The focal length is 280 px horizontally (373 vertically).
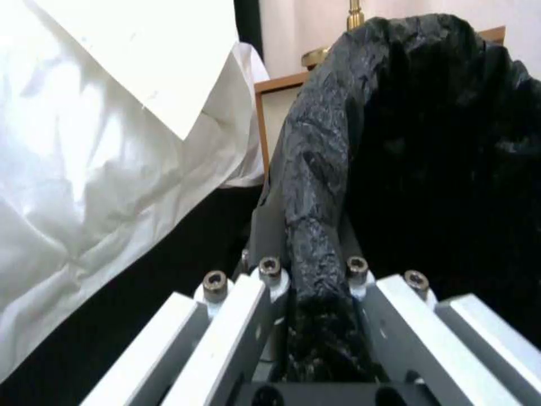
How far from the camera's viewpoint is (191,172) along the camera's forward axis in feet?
1.227

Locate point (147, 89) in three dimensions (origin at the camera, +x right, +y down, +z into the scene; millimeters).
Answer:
(-113, -78, 250)

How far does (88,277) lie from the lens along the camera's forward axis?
266 millimetres

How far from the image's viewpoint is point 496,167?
0.177m

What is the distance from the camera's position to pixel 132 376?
6.3 centimetres

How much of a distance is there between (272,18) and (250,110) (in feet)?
1.592

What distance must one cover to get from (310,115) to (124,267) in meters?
0.271

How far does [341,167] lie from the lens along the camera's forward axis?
0.111 meters

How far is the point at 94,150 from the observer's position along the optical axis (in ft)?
0.819

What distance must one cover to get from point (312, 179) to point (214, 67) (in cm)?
19.9

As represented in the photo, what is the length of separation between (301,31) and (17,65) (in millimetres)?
698

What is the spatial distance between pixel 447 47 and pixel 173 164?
0.290m

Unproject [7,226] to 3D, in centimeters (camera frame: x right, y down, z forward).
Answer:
(-18.6, 1.2, 19.1)

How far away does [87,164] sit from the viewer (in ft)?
0.803

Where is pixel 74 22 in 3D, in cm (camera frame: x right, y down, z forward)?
(-16.3, -11.3, 22.5)

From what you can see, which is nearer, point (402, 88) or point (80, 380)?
point (402, 88)

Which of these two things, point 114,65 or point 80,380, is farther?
point 80,380

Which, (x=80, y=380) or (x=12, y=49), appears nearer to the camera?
(x=12, y=49)

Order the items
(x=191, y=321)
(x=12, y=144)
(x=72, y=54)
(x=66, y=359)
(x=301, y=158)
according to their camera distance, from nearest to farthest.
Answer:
(x=191, y=321)
(x=301, y=158)
(x=12, y=144)
(x=72, y=54)
(x=66, y=359)

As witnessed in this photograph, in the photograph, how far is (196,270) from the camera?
49.9 cm

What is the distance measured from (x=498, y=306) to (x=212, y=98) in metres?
0.339

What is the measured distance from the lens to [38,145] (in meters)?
0.209

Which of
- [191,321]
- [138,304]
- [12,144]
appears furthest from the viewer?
[138,304]
